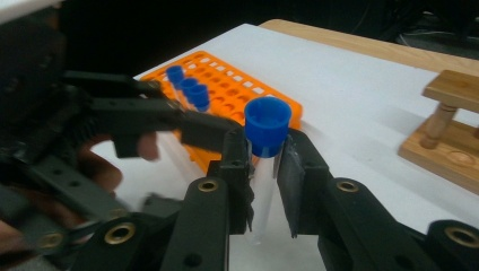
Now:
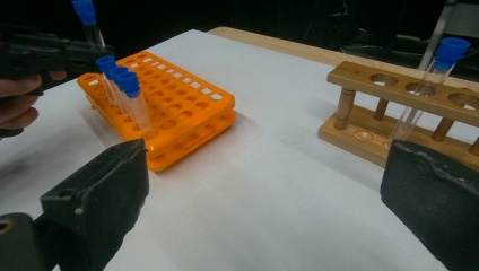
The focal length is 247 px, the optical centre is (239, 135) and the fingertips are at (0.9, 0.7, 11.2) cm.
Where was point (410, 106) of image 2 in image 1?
out of view
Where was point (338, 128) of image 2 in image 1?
[425, 146]
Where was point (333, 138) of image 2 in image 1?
[419, 158]
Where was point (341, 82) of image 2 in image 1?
[442, 98]
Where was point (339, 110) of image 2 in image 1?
[431, 126]
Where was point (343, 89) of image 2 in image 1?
[442, 105]
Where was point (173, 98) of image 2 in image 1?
[236, 105]
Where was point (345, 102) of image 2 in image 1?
[441, 119]
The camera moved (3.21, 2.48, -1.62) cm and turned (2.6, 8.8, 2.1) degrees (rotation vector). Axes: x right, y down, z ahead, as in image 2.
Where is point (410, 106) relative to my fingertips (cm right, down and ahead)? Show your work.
In image 1: out of view, so can't triangulate
Estimated depth ≈ 20.0 cm
Right of the camera ≈ 14.1 cm
Down from the camera ≈ -2.3 cm
Offset = (right, down, depth) − fingertips = (14.1, -2.3, 20.0) − (0.9, 0.7, 11.2) = (13.2, -3.0, 8.8) cm
If I closed now, would that point be between the fingertips? no
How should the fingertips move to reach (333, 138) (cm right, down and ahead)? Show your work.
In image 1: (419, 158)
Lens distortion: small
Corrected for the turn = (419, 158) rotated by (-2.6, -8.8, -2.1) degrees = (368, 161)
Parallax in x = 368 − 333 = 35 px
Pixels from centre = 368 − 239 = 129 px
Depth = (focal length × move right − pixels from centre × move ahead) / parallax = (247 × 3.21 − 129 × (-1.62)) / 35 = (792.87 − (-208.98)) / 35 = 1001.85 / 35 = 28.6 cm
Right of the camera = (x − centre x) × depth / focal length = (333 − 239) × 28.6 / 247 = 10.9 cm
Down from the camera = (y − centre y) × depth / focal length = (138 − 135) × 28.6 / 247 = 0.3 cm
Offset = (right, down, depth) − fingertips = (10.9, 0.3, 28.6) − (0.9, 0.7, 11.2) = (10.0, -0.4, 17.4) cm
If I closed now, would that point be between the fingertips? no
